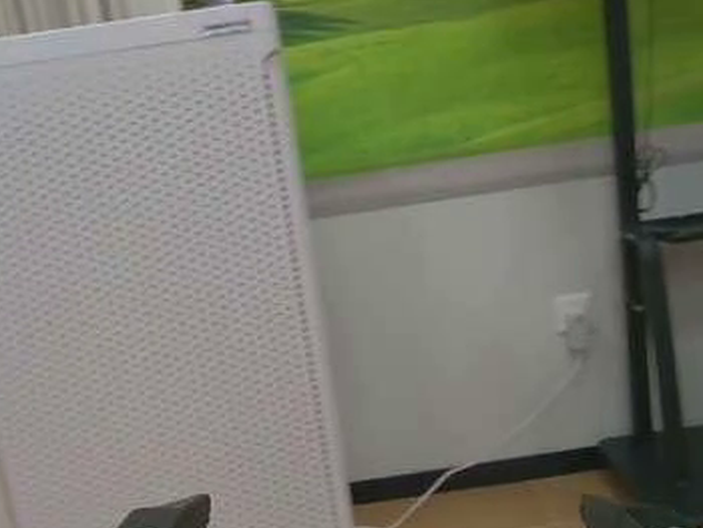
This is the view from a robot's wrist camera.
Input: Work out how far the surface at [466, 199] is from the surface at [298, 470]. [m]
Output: approximately 0.75 m
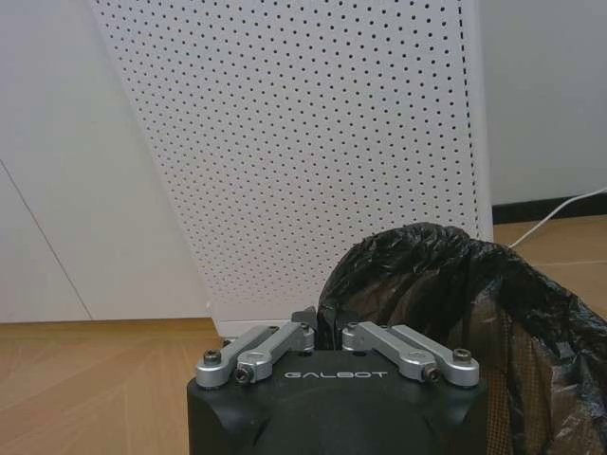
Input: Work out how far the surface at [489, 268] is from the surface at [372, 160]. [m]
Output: approximately 0.30 m
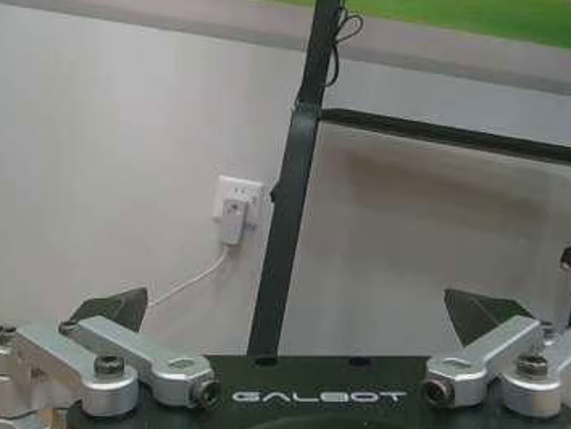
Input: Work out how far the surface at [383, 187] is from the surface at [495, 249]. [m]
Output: approximately 0.24 m
